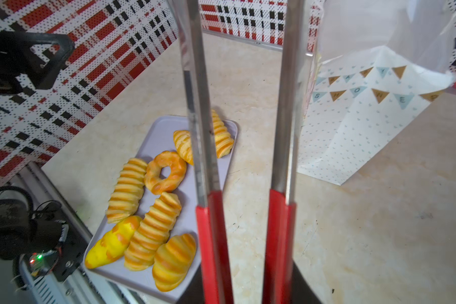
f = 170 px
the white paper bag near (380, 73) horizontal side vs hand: right
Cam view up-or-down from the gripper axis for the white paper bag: up
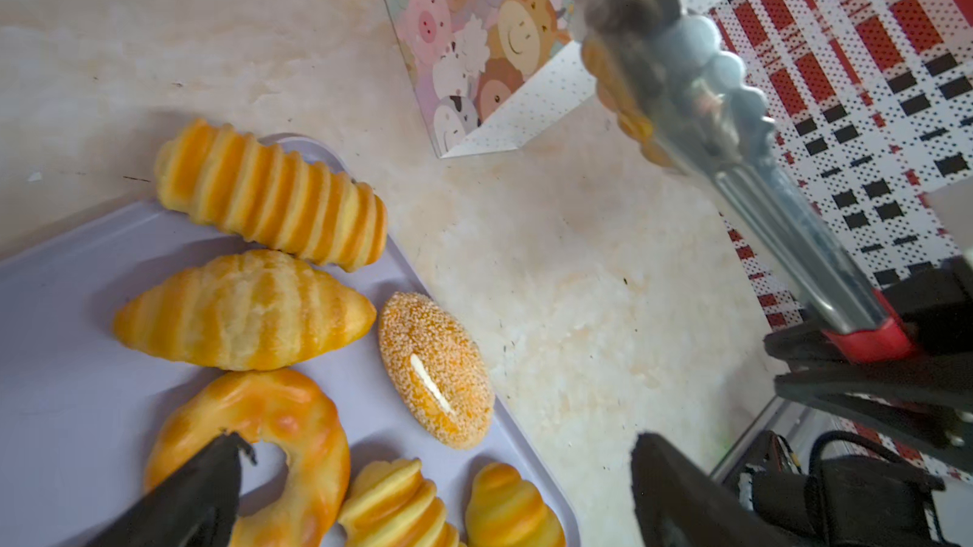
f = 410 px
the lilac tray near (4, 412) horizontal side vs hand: left
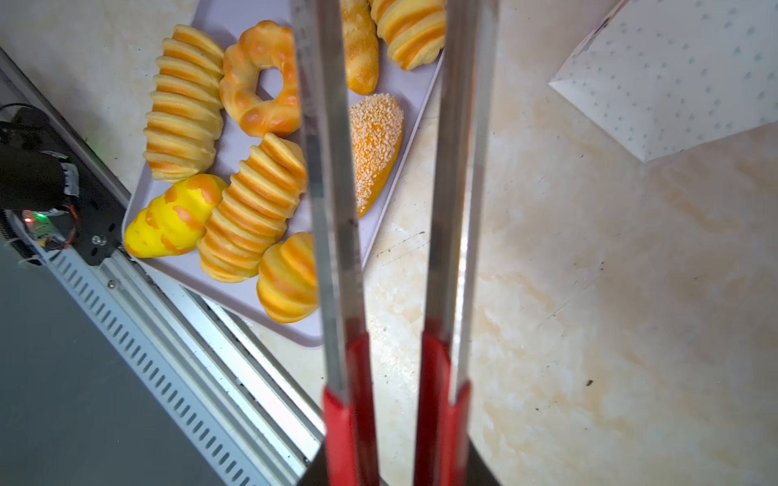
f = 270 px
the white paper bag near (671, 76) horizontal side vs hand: right
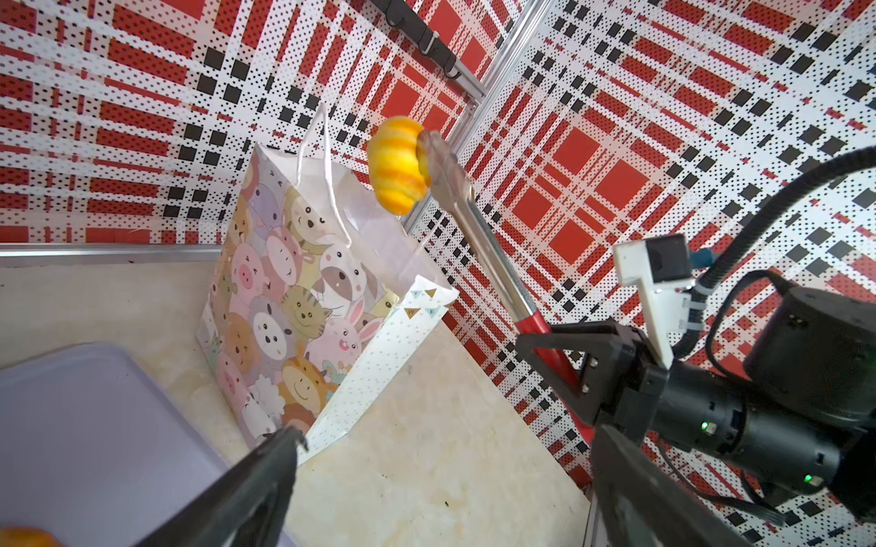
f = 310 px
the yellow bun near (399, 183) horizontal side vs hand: left
